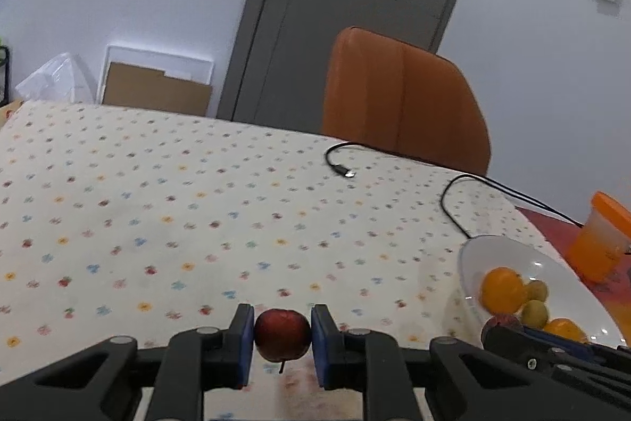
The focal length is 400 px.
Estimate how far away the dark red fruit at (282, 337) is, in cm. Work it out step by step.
True size ≈ 1.8 cm
Opposite edges: (282, 309), (282, 361)
Size in pixels = 361 − 309 = 52 px
Depth = focal length × true size / size in pixels = 400 × 1.8 / 52 = 13.8 cm
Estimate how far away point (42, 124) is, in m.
0.352
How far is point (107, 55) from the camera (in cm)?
139.3
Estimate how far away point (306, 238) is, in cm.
31.8
